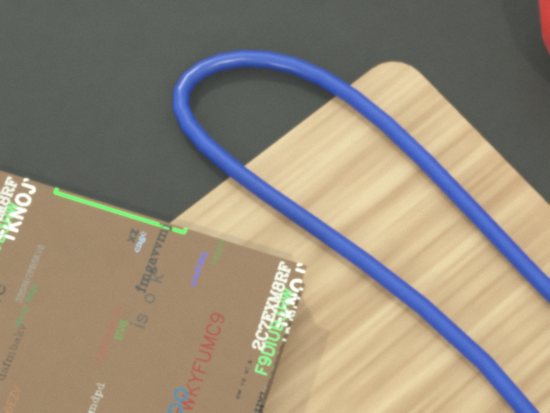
Question: Between pixel (x=199, y=372) and pixel (x=346, y=137), how far is it (centimetres)? Just the number.
Answer: 9.5

Question: Distance between pixel (x=197, y=403) and pixel (x=132, y=249) please
(Unit: centimetres) Just the number.
Answer: 5.0

Question: Kindly provide the distance between pixel (x=223, y=9) and pixel (x=296, y=138). (Unit: centimetres) Just the number.
Answer: 5.4

Question: Less than 60 centimetres between the lens and pixel (x=199, y=372)?
Answer: Yes.

Question: What's the depth to pixel (x=449, y=291) (centimetres)? Just the number.
Answer: 37.9

